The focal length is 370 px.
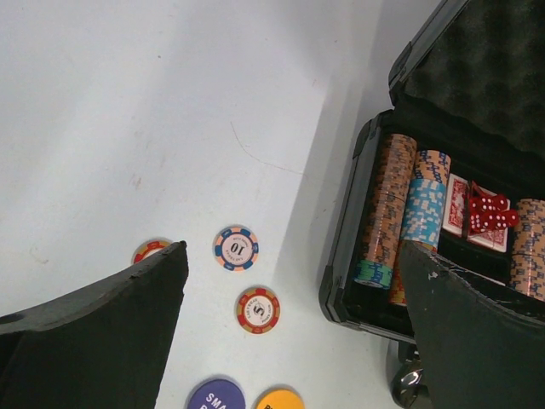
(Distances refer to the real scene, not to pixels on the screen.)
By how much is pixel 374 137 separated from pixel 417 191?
2.84 inches

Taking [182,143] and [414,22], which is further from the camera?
[414,22]

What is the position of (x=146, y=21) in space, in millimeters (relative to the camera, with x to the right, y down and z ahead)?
(-123, -178, 364)

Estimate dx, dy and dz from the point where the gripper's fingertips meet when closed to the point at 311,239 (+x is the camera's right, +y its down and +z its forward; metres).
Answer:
(0.031, 0.015, 0.213)

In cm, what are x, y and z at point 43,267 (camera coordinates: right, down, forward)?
(-17.8, 5.0, 29.6)

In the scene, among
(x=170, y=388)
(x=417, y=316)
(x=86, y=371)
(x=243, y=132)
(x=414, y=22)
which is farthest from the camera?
(x=414, y=22)

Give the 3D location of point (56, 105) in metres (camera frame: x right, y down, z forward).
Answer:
(-0.185, -0.085, 0.325)

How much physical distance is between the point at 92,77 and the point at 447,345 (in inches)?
13.93

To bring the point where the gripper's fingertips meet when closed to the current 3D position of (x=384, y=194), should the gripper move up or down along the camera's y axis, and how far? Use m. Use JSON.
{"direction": "up", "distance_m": 0.029}

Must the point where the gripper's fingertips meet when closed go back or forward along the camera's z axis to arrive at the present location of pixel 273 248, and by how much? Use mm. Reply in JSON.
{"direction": "forward", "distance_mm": 201}

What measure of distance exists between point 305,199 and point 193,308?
14.6 cm

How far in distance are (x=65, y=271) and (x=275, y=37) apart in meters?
0.306

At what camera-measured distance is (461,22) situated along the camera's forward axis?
297 millimetres

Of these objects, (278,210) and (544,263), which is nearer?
(278,210)

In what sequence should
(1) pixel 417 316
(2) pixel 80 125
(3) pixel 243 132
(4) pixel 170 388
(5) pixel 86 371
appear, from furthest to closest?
(3) pixel 243 132 > (2) pixel 80 125 > (4) pixel 170 388 > (1) pixel 417 316 > (5) pixel 86 371

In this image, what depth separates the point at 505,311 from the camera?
2.93 inches

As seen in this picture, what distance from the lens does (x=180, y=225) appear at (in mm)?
331

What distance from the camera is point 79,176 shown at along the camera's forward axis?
1.041 ft

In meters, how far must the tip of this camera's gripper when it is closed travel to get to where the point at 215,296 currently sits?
0.196

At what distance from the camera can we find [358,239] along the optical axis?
1.064ft

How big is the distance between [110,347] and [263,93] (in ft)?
1.082

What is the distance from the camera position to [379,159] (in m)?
0.347

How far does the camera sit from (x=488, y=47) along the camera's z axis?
0.311 metres

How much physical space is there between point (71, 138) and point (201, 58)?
143mm

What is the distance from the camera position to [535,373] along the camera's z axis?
6.1 cm

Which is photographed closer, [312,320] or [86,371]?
[86,371]

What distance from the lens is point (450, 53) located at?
320 millimetres
